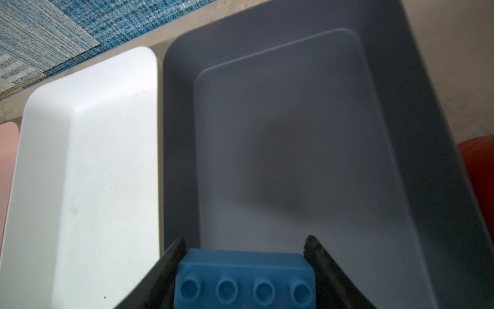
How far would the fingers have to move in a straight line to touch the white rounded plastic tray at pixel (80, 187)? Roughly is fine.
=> 23 cm
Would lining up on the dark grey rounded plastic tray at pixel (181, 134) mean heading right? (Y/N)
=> N
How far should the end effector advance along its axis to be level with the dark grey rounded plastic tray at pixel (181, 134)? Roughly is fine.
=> 9 cm
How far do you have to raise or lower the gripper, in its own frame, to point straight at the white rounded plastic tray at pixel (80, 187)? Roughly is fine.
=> down 4 cm
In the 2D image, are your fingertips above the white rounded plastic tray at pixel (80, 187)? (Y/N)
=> N
